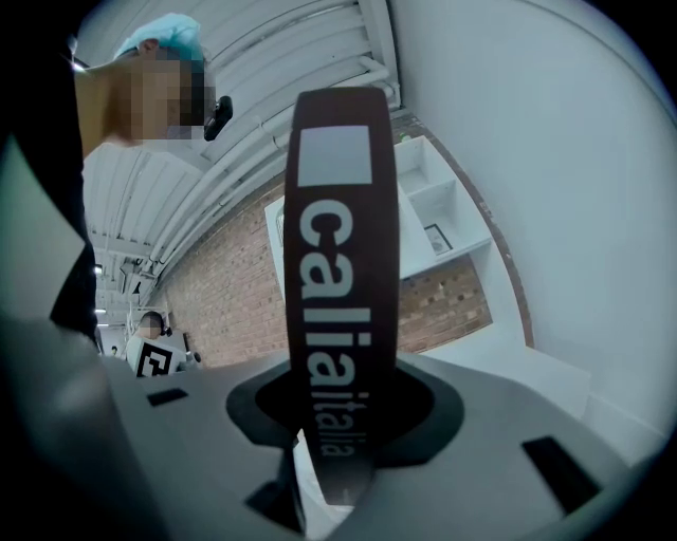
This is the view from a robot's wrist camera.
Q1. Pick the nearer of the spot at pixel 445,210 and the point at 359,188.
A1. the point at 359,188

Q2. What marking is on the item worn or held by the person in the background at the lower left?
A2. It has a black and white square marker pattern on it.

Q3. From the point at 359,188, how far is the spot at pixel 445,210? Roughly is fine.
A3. 0.97 m

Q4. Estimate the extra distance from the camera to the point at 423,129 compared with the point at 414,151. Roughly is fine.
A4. 0.23 m

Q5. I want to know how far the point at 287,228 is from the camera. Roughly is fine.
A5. 0.05 m

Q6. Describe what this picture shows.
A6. A fisheye view from a gripper shows a dark brown item with pale lettering held upright in front of it, in a room with a brick wall, white shelving and a white ceiling with pipes, with one person close by at the upper left and another in the background.

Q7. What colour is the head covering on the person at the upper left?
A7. The head covering is light blue.

